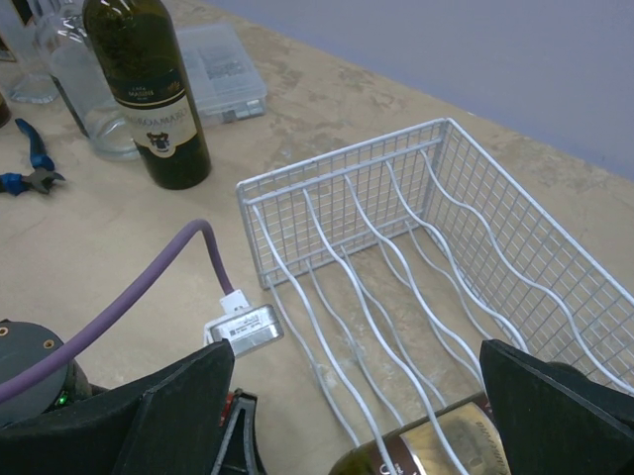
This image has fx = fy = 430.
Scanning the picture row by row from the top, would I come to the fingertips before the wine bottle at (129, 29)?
no
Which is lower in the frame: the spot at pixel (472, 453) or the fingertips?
the spot at pixel (472, 453)
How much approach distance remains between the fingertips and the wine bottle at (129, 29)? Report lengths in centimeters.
32
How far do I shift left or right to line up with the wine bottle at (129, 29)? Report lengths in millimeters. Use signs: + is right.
-197
